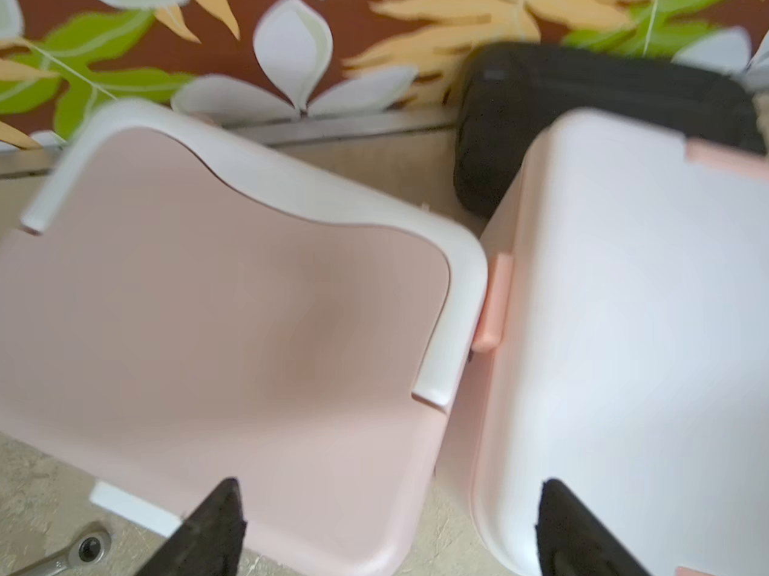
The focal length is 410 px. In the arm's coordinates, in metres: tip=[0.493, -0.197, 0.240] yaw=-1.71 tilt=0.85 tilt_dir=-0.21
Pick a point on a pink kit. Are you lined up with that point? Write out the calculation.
Pink kit: pixel (201, 317)
Going straight down, the gripper lands at: (378, 480)
Gap right in the image ≈ -0.075 m
Gap up in the image ≈ 0.058 m
Image right, in the arm's axes = (cos(yaw), sin(yaw)) = (cos(-1.71), sin(-1.71)) = (-0.139, -0.990)
Image up, in the arm's axes = (-sin(yaw), cos(yaw)) = (0.990, -0.139)
Move = gap right * image right + gap up * image up = -0.075 * (-0.139, -0.990) + 0.058 * (0.990, -0.139) = (0.068, 0.066) m
Target = tip + move = (0.493, -0.197) + (0.068, 0.066) = (0.561, -0.131) m
Length of the move = sqrt(0.068^2 + 0.066^2) = 0.095 m
Lined up (within 0.02 m)? 0.095 >= 0.02, so no
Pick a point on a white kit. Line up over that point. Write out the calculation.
White kit: pixel (661, 324)
Going straight down, the gripper lands at: (378, 480)
Gap right in the image ≈ 0.126 m
Gap up in the image ≈ 0.058 m
Image right, in the arm's axes = (cos(yaw), sin(yaw)) = (cos(-1.71), sin(-1.71)) = (-0.139, -0.990)
Image up, in the arm's axes = (-sin(yaw), cos(yaw)) = (0.990, -0.139)
Move = gap right * image right + gap up * image up = 0.126 * (-0.139, -0.990) + 0.058 * (0.990, -0.139) = (0.040, -0.133) m
Target = tip + move = (0.493, -0.197) + (0.040, -0.133) = (0.533, -0.330) m
Length of the move = sqrt(0.040^2 + (-0.133)^2) = 0.139 m
Already lined up (within 0.02 m)? 0.139 >= 0.02, so no
